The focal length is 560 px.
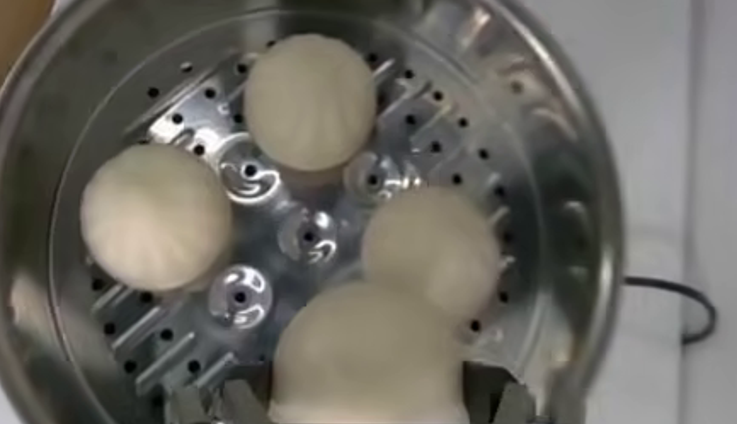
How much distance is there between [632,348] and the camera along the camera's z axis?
48.2 centimetres

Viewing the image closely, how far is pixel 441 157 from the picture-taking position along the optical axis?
33.8 cm

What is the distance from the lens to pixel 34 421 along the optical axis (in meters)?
0.212

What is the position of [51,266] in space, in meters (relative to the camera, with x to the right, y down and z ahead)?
(-0.167, 0.029, 0.283)

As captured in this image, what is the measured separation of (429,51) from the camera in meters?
0.348

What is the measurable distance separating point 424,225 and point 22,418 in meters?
0.197

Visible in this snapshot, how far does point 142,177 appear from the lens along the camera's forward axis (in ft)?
0.878

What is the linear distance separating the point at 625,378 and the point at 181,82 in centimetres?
42.0

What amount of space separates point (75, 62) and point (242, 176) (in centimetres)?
10.2

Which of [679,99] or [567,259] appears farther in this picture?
[679,99]

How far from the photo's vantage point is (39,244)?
0.278 m

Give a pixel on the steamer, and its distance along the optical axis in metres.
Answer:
(564, 147), 0.292 metres

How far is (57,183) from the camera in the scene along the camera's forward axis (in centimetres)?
29.3

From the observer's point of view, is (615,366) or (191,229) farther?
(615,366)

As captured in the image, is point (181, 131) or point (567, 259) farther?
point (181, 131)

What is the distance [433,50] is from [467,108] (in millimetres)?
41

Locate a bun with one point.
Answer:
[371, 355]

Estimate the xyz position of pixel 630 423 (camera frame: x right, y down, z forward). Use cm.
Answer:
(21.8, 17.6, 46.5)

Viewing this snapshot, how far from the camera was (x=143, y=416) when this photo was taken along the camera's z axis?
28.0 centimetres
